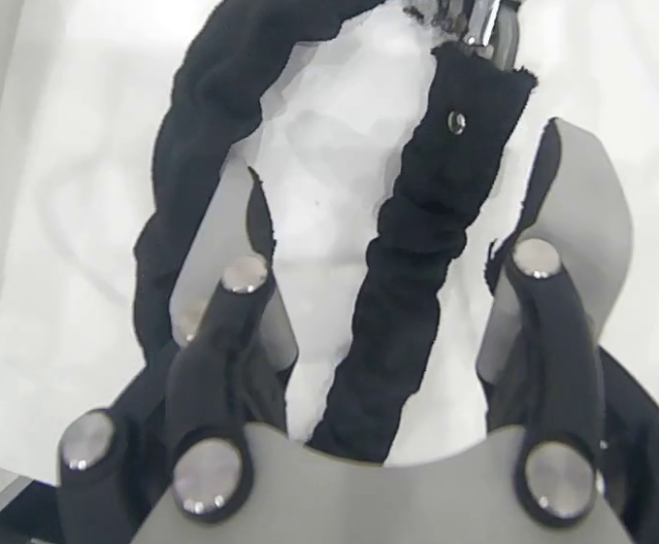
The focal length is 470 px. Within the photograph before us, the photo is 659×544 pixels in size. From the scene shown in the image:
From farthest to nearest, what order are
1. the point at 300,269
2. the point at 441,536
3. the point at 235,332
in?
the point at 300,269 → the point at 235,332 → the point at 441,536

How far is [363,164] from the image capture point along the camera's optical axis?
0.151 m

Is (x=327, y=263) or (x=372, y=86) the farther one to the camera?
(x=327, y=263)

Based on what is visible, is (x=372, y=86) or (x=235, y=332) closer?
(x=235, y=332)

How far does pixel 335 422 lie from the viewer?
0.689ft

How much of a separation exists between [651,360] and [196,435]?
203mm

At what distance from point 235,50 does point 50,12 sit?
0.213 ft

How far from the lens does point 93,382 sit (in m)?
0.237

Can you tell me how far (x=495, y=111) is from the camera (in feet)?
0.370

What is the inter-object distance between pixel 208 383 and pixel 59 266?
0.486 ft

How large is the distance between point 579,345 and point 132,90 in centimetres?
14.1

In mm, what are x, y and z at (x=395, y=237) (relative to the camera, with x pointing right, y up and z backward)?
(21, 10, -147)

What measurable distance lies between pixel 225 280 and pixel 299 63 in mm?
76

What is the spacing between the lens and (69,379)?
0.237m

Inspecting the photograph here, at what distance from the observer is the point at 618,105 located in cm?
12.8

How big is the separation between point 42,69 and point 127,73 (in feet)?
0.090

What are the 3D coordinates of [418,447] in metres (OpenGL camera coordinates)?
(0.044, -0.085, -0.246)

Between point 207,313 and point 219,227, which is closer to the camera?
point 207,313

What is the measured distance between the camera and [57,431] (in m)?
0.266

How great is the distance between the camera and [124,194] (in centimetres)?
16.9

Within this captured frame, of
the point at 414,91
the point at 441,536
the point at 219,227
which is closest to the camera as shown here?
the point at 441,536

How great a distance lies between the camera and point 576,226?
0.243 feet

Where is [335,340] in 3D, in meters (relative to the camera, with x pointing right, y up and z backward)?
(0.003, -0.028, -0.204)
